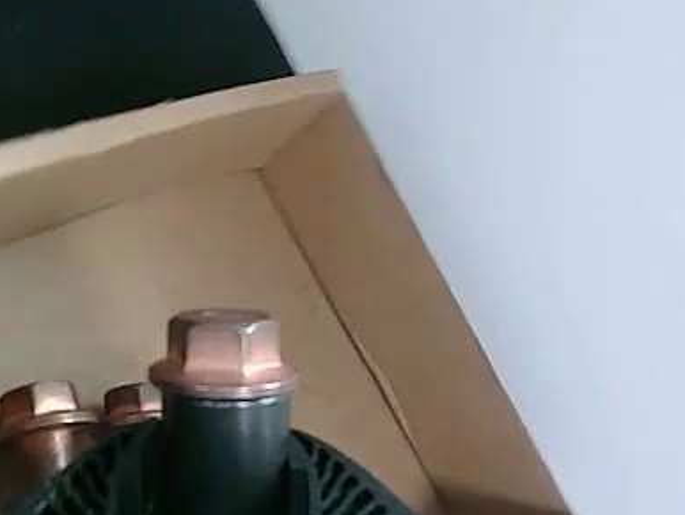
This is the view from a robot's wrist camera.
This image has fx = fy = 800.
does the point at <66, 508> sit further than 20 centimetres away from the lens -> Nope
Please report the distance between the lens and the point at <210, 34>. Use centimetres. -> 35.8 centimetres
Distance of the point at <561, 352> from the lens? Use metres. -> 0.297 metres
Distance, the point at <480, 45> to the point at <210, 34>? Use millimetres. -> 127 millimetres
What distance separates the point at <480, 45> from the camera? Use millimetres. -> 290 millimetres
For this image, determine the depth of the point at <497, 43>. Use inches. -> 11.3 inches
